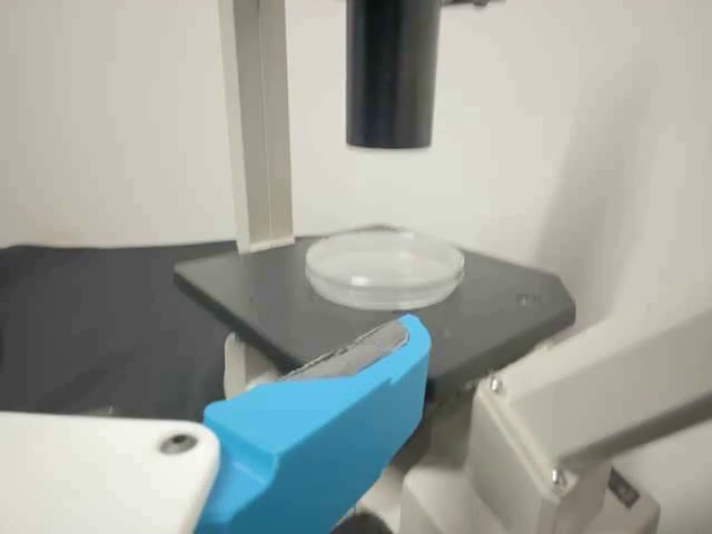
The surface at x=514, y=86 — depth? Report lengths in millimeters.
about 419 millimetres
what is distance of the surface at x=581, y=152 to the camera
Report lengths in millimeters.
about 387 millimetres
Figure out whether the surface at x=61, y=159 or the surface at x=369, y=96 is nearer the camera.
the surface at x=369, y=96
